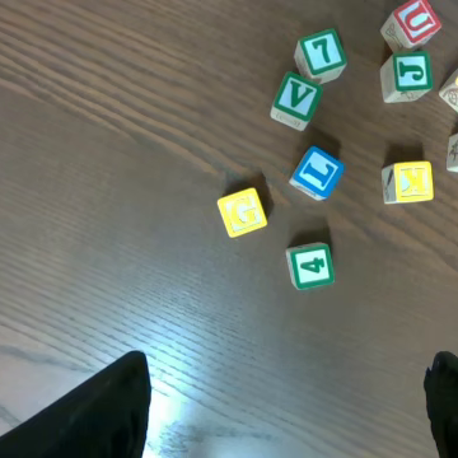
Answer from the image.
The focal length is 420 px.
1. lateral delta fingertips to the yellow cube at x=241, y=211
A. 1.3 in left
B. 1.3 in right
A.
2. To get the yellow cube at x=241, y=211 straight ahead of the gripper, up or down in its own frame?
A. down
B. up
A.
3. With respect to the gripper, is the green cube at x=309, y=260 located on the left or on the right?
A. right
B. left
A.
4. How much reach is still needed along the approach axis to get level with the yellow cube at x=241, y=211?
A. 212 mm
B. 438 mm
A.
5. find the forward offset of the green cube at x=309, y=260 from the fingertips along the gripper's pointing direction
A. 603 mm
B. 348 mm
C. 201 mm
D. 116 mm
C.
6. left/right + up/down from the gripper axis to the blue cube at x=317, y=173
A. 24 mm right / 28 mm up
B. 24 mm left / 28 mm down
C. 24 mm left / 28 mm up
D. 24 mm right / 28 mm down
D.
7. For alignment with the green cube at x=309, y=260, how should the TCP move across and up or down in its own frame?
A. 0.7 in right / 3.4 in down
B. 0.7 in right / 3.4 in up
A.
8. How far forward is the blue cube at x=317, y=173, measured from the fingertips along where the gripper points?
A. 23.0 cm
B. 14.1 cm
A.
